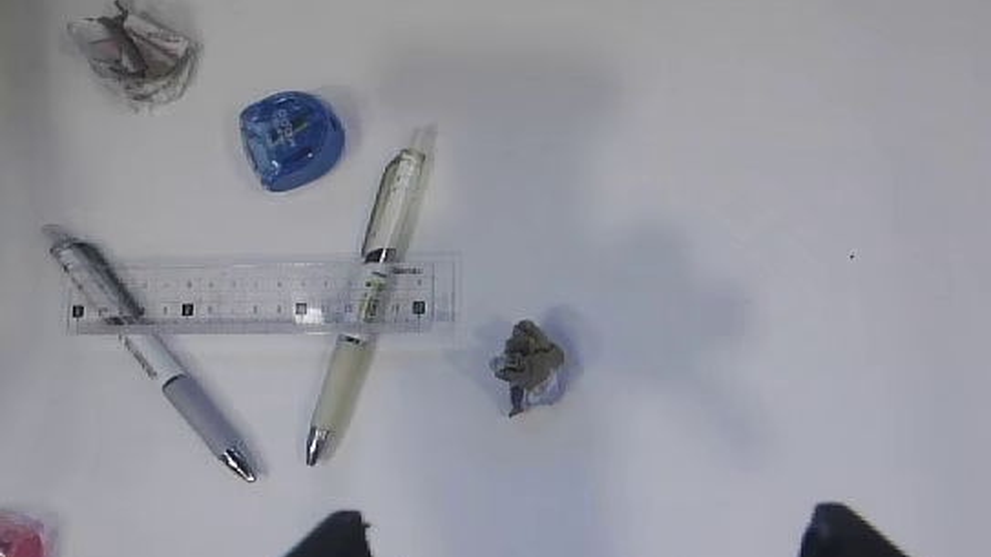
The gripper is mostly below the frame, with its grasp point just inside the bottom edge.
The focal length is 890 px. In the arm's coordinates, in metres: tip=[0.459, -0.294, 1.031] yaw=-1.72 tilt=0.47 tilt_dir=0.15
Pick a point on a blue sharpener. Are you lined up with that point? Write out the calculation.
Blue sharpener: at (294, 134)
Where the gripper would land: (657, 421)
Error right in the image: about -0.151 m
Error up in the image: about 0.121 m
Image right, in the arm's axes = (cos(yaw), sin(yaw)) = (cos(-1.72), sin(-1.72)) = (-0.149, -0.989)
Image up, in the arm's axes = (-sin(yaw), cos(yaw)) = (0.989, -0.149)
Move = error right * image right + error up * image up = -0.151 * (-0.149, -0.989) + 0.121 * (0.989, -0.149) = (0.142, 0.131) m
Goal = tip + move = (0.459, -0.294) + (0.142, 0.131) = (0.601, -0.163) m
Distance to move = sqrt(0.142^2 + 0.131^2) = 0.193 m
Lined up (within 0.02 m)? 0.193 >= 0.02, so no
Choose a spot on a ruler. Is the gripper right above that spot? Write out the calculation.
Ruler: at (265, 296)
Where the gripper would land: (657, 421)
Error right in the image: about -0.165 m
Error up in the image: about 0.052 m
Image right, in the arm's axes = (cos(yaw), sin(yaw)) = (cos(-1.72), sin(-1.72)) = (-0.149, -0.989)
Image up, in the arm's axes = (-sin(yaw), cos(yaw)) = (0.989, -0.149)
Move = error right * image right + error up * image up = -0.165 * (-0.149, -0.989) + 0.052 * (0.989, -0.149) = (0.076, 0.155) m
Goal = tip + move = (0.459, -0.294) + (0.076, 0.155) = (0.535, -0.139) m
Distance to move = sqrt(0.076^2 + 0.155^2) = 0.173 m
Lined up (within 0.02 m)? 0.173 >= 0.02, so no
